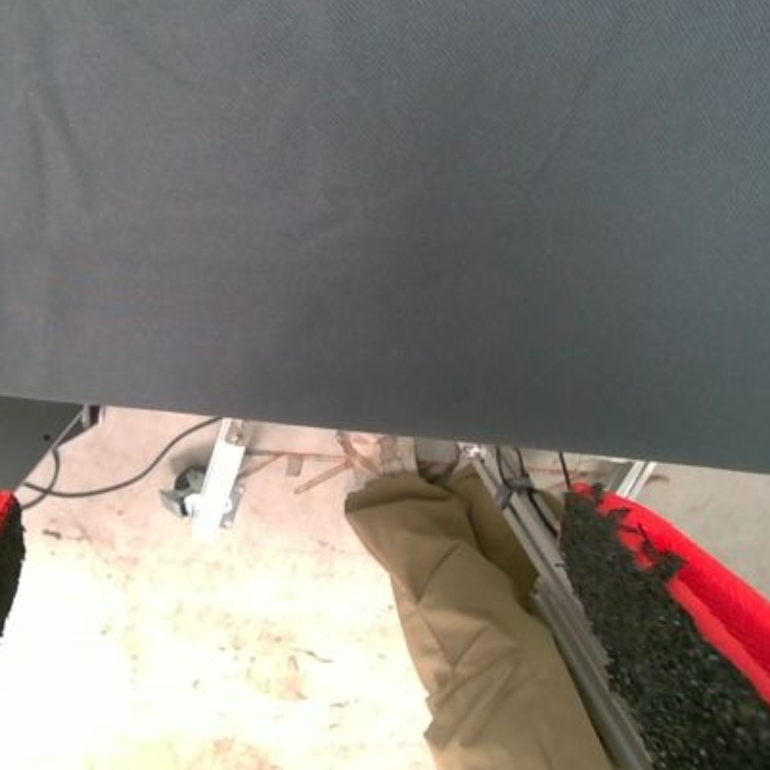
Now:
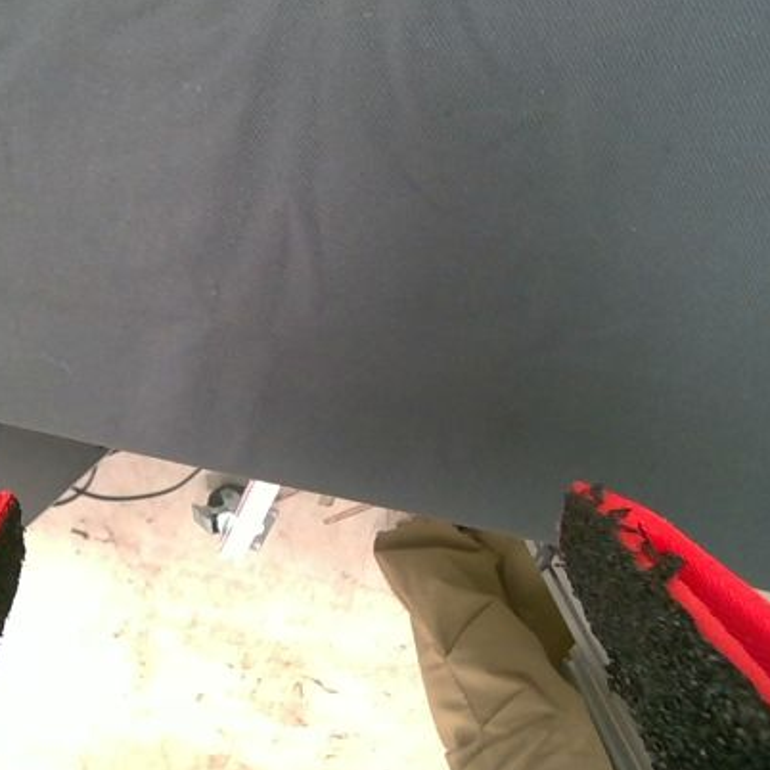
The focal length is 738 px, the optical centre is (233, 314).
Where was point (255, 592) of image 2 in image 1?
[236, 571]
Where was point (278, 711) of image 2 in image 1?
[276, 687]
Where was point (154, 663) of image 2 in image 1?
[145, 655]
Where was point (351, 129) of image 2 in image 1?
[76, 7]
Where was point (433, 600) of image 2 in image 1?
[402, 550]
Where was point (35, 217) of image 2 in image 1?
out of view
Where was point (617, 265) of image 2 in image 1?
[387, 123]
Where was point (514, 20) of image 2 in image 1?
out of view
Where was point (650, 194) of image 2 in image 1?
[404, 41]
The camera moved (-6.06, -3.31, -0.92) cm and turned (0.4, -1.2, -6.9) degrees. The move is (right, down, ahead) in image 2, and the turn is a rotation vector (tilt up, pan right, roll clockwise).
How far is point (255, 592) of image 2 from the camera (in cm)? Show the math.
In image 1: (236, 571)
Lens distortion: small
With the camera's turn undone = (236, 571) rotated by (-0.4, 1.2, 6.9) degrees = (220, 576)
Disparity in x = 220 - 255 = -35 px
Pixels from centre = 220 - 233 = -13 px
Depth = (focal length × move right - pixels from centre × move ahead) / disparity = (738 × (-6.06) - (-13) × (-0.92)) / (-35) = (-4472.28 - 11.96) / (-35) = -4484.24 / (-35) = 128.1 cm
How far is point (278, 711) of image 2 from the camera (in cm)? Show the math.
In image 1: (276, 687)
Lens distortion: small
With the camera's turn undone = (276, 687) rotated by (-0.4, 1.2, 6.9) degrees = (246, 697)
Disparity in x = 246 - 278 = -32 px
Pixels from centre = 246 - 233 = 13 px
Depth = (focal length × move right - pixels from centre × move ahead) / disparity = (738 × (-6.06) - 13 × (-0.92)) / (-32) = (-4472.28 - (-11.96)) / (-32) = -4460.32 / (-32) = 139.4 cm
